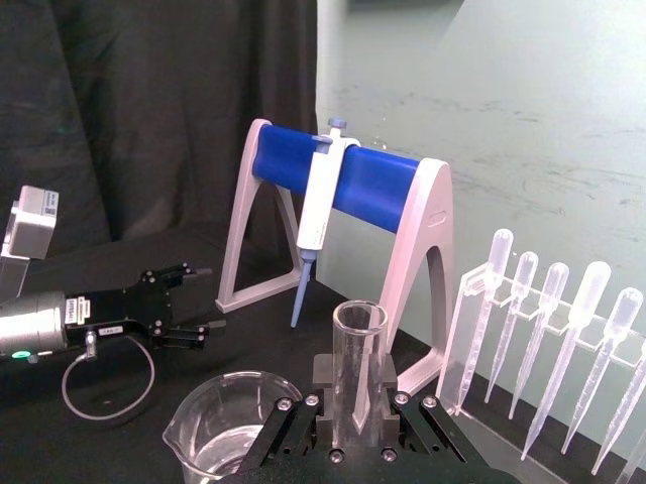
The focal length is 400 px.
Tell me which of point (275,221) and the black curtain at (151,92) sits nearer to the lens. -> The black curtain at (151,92)
